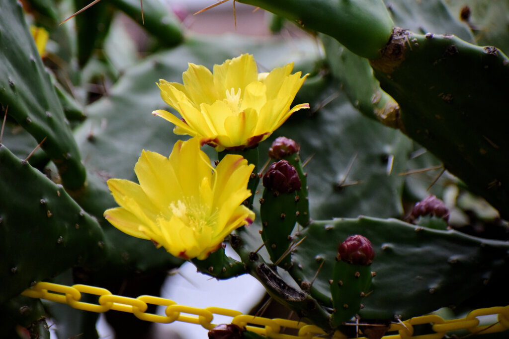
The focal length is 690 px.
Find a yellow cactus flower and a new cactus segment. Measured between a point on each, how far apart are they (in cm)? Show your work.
Yellow cactus flower: pixel (231, 101), depth ~ 33.0 cm
New cactus segment: pixel (279, 211), depth ~ 33.5 cm
Offset across the image ~ 5.7 cm
Depth offset = 33.5 - 33.0 = 0.5 cm
Total distance = sqrt(offset across the image**2 + depth offset**2) = sqrt(5.7**2 + 0.5**2) = 5.7 cm
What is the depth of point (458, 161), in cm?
40.8
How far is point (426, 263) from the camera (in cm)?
39.5
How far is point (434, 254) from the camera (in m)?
0.40
